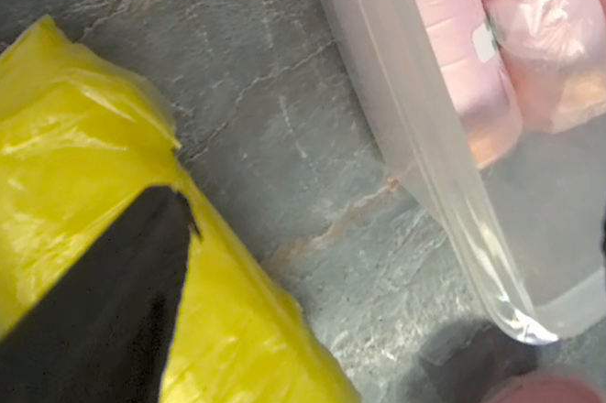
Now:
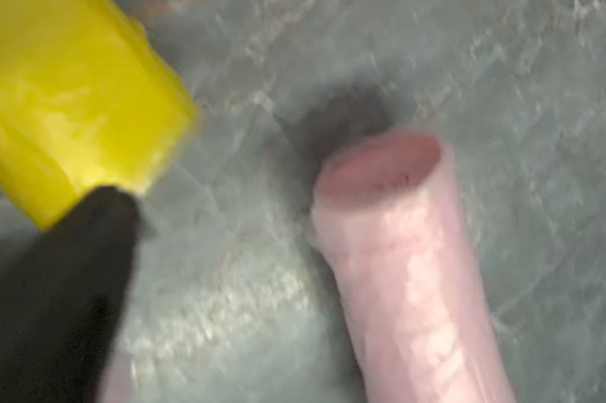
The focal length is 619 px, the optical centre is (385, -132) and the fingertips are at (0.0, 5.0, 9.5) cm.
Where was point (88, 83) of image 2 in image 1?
out of view
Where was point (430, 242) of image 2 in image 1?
out of view
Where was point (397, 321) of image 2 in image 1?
out of view
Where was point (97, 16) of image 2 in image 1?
[259, 319]
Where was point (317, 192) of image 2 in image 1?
out of view
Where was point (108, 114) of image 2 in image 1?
out of view
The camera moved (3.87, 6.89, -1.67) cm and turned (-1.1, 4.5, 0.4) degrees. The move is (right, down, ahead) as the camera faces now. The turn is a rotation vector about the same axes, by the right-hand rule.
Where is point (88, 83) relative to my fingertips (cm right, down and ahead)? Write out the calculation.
Same point in image 1: out of view, so can't triangulate
Depth ≈ 17.2 cm
Right of the camera ≈ -8.3 cm
Down from the camera ≈ 5.6 cm
From the fingertips = (right, down, depth) - fingertips = (-8.3, 5.6, 17.2) - (0.0, 5.0, 9.5) = (-8.3, 0.6, 7.7) cm
Is that point where the fingertips would close? no
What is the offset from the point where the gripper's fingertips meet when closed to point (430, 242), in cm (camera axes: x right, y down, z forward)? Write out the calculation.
Same point in image 1: out of view, so can't triangulate
Depth ≈ 20.8 cm
Right of the camera ≈ 1.5 cm
Down from the camera ≈ 11.8 cm
From the fingertips = (right, down, depth) - fingertips = (1.5, 11.8, 20.8) - (0.0, 5.0, 9.5) = (1.5, 6.8, 11.3) cm
Is that point where the fingertips would close? no
